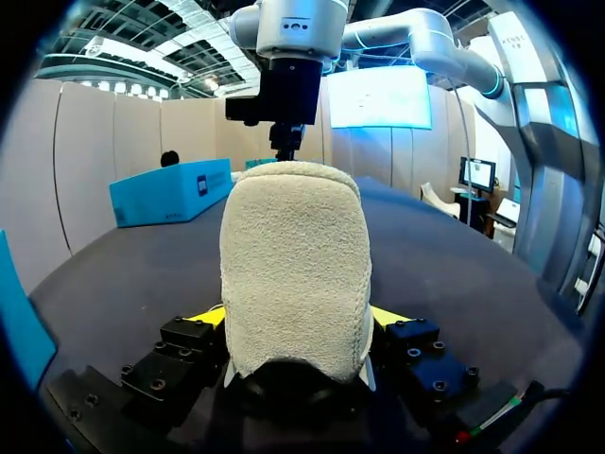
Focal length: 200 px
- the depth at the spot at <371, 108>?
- 156.3 centimeters, roughly.
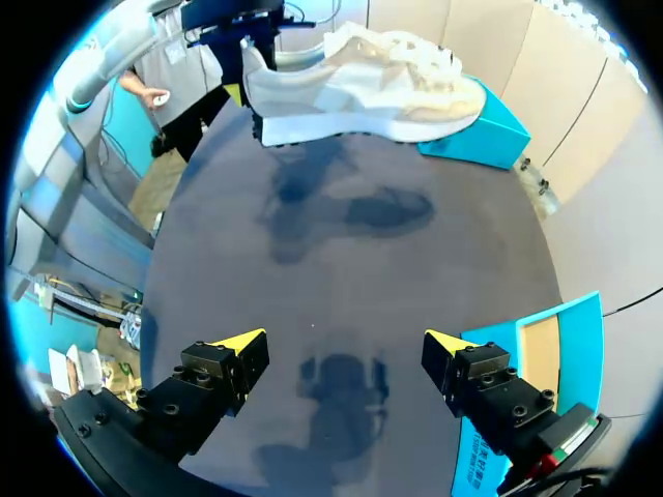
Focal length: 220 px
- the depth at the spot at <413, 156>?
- 46.6 centimeters, roughly.
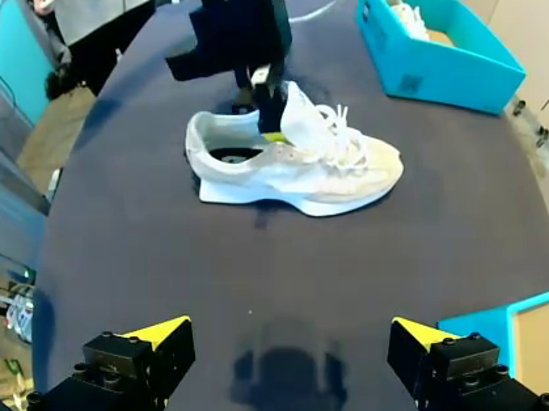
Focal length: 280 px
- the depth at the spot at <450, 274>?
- 32.1 centimeters, roughly.
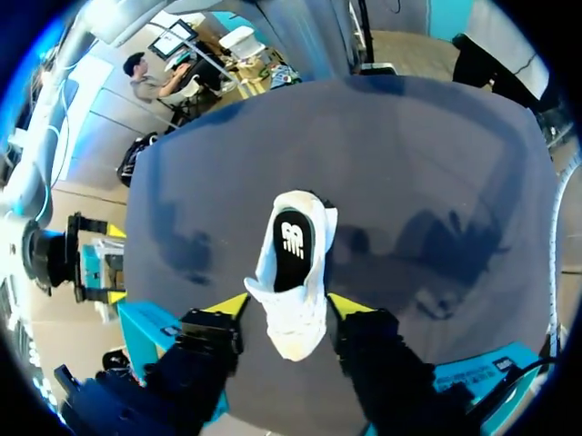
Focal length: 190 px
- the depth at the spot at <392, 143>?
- 30.5 centimeters, roughly.
